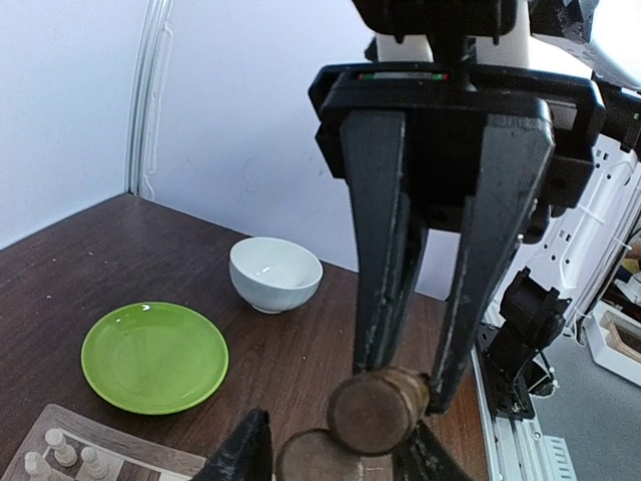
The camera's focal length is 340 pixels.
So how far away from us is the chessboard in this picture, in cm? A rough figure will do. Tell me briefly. Somewhere near 19 cm.
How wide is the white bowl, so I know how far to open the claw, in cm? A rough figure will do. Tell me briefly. About 11 cm, judging by the image.
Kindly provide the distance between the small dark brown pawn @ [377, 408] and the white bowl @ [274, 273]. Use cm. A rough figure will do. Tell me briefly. roughly 40 cm
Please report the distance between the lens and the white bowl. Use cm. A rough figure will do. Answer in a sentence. I'd estimate 45 cm.
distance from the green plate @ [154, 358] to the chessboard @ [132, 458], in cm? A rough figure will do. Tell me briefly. About 12 cm apart.
